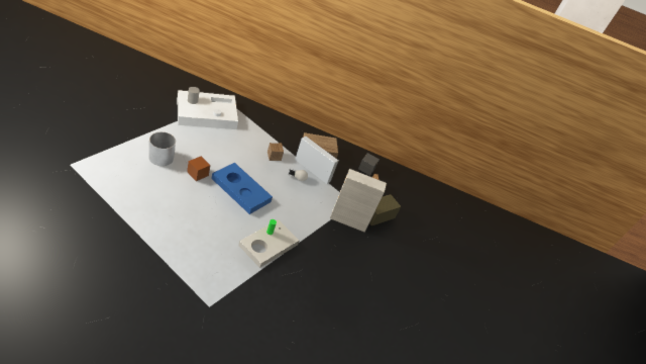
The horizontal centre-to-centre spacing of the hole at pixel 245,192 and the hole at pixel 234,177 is 43 mm.
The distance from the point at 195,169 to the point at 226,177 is 61 mm.
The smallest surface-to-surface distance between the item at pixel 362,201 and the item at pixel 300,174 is 85 mm.
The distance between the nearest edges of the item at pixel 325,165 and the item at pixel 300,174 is 23 mm.
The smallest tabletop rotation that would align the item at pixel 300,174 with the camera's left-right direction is 7°.
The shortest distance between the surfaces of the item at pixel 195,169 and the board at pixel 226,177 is 8 mm.
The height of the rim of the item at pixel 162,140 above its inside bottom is 41 mm.
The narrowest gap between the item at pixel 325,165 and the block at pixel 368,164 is 85 mm.
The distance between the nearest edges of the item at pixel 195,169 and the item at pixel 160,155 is 36 mm.
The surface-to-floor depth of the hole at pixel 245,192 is 4 mm.
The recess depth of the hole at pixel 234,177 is 13 mm.
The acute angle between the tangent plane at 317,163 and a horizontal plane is 90°.
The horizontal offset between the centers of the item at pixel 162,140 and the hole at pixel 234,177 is 148 mm.
